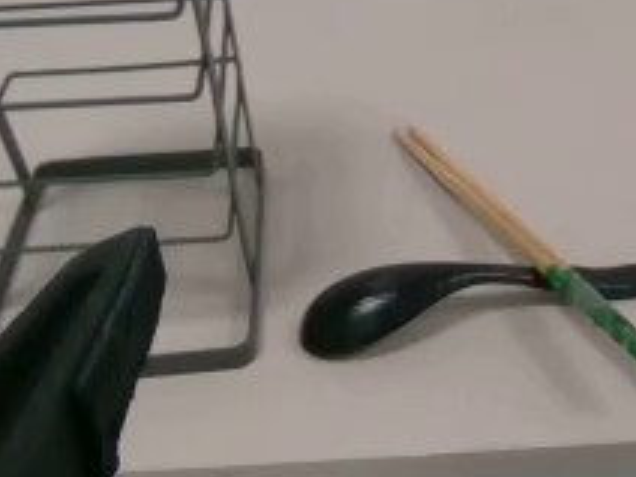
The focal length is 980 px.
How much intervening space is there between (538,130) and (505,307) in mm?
154

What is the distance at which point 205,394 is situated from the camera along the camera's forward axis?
0.406 m

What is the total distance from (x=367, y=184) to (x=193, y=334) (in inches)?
5.21

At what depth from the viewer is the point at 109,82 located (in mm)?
628

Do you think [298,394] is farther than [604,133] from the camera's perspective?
No

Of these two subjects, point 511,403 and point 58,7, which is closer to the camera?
point 511,403

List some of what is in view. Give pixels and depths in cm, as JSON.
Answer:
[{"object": "spoon", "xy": [412, 304], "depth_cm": 40.9}]

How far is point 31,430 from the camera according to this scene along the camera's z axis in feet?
0.318

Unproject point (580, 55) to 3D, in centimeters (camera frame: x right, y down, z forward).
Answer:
(16.5, -11.5, 61.0)

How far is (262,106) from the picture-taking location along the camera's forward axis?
59.1 cm

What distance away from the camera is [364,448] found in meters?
0.373

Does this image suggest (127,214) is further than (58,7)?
No

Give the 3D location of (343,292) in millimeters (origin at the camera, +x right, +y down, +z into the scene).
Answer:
(12, 22, 411)

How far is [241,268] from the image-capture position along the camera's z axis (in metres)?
0.462

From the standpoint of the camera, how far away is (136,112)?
0.593m

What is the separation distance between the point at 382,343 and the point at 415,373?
23 millimetres

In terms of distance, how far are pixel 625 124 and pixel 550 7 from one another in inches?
6.18

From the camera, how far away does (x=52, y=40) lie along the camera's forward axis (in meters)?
0.681
